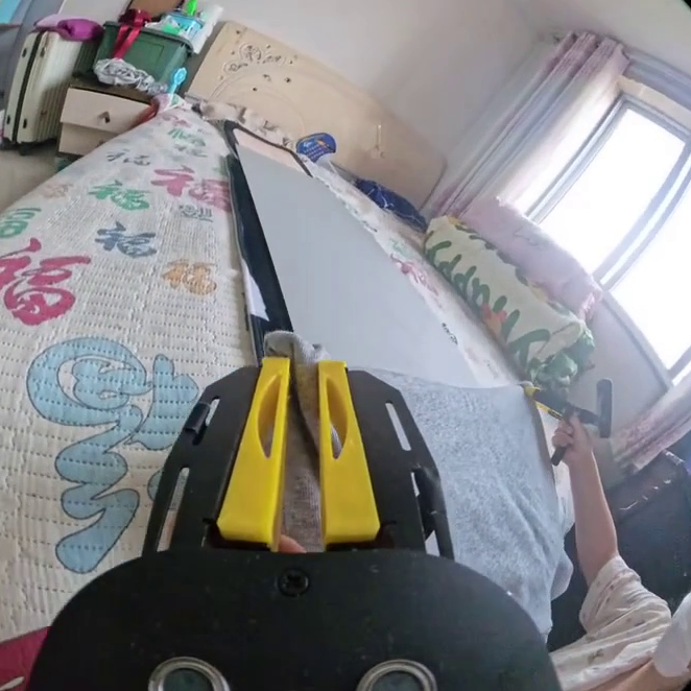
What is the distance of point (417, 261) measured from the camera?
152.2cm

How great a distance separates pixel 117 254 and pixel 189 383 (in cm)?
25.3

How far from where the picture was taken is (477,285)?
5.260ft

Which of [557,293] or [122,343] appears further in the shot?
[557,293]

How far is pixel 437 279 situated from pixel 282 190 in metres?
0.972

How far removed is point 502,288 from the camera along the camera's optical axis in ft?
4.880

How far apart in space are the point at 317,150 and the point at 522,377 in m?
2.316

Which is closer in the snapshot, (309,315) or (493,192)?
(309,315)

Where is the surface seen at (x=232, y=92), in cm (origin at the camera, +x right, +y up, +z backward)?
(-81.5, 203.2, -169.9)

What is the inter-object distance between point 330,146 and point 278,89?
68.2 centimetres

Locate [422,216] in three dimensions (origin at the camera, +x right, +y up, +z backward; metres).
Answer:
(0.816, 1.318, -2.839)

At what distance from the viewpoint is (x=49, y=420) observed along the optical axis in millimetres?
162

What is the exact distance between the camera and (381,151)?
2552 mm

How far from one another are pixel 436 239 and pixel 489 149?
143.3 cm

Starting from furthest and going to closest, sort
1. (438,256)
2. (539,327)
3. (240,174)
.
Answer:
(438,256) > (539,327) > (240,174)

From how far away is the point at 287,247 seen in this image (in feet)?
2.095

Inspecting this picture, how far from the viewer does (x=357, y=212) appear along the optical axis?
155.3 cm

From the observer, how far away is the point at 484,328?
4.939ft

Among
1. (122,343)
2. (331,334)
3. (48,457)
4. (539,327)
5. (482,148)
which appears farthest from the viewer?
(482,148)

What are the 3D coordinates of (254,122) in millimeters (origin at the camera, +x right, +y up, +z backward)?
(-610, 1644, -1718)

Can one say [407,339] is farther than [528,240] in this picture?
No

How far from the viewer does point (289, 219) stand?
788 mm

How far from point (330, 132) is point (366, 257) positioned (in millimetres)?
2081
